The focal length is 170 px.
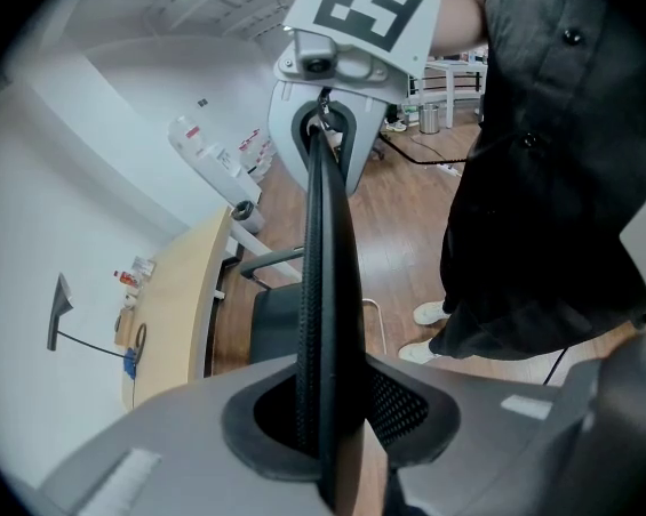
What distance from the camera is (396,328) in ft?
2.964

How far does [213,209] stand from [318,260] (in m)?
1.920

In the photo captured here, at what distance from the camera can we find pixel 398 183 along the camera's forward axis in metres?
1.415

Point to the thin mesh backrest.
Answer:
(323, 296)

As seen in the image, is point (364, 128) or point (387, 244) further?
point (387, 244)

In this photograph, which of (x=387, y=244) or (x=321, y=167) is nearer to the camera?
(x=321, y=167)

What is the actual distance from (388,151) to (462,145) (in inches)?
33.75

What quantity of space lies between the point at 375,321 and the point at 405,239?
61.3cm

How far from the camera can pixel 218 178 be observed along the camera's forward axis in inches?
69.96

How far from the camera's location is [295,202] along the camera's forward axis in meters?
1.863

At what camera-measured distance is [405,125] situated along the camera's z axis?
1879mm

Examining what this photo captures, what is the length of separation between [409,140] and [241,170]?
2085mm

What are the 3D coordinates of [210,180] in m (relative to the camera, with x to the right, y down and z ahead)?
(-1.322, -0.913, 1.766)

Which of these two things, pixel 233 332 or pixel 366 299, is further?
pixel 233 332

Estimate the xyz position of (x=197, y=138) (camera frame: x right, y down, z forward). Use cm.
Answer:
(-137.1, -129.6, 144.1)

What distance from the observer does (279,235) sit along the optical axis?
1.699 metres

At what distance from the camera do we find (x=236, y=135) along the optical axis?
2.413 metres

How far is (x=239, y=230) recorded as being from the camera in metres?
0.796
